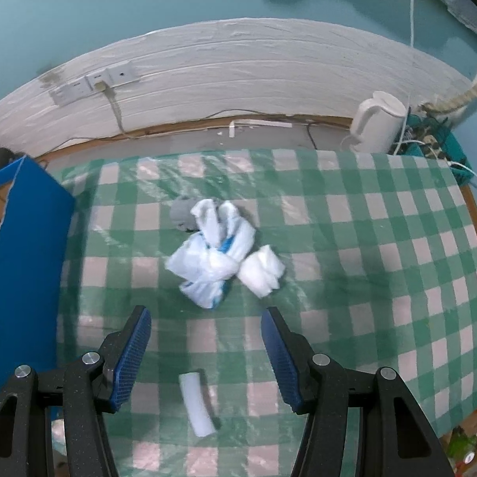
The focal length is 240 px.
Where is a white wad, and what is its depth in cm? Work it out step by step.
Position in the image: (263, 272)
Endpoints: (245, 286), (280, 259)
Apparent size = sqrt((280 - 245)^2 + (286 - 259)^2) = 44 px
Real size: about 4.4 cm
Depth = focal length * real size / apparent size = 240 * 4.4 / 44 = 24.0 cm
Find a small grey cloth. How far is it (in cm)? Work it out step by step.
Position in the image: (182, 217)
Endpoints: (184, 231), (185, 196)
Apparent size = sqrt((185 - 184)^2 + (231 - 196)^2) = 35 px
Real size: about 3.9 cm
Depth = focal length * real size / apparent size = 240 * 3.9 / 35 = 26.7 cm
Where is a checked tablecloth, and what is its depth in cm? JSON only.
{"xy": [373, 272], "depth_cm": 23.5}
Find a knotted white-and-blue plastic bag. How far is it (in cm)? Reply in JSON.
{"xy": [211, 256], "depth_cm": 23.2}
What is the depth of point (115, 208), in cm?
29.0
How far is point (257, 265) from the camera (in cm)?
23.3
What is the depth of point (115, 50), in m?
0.511
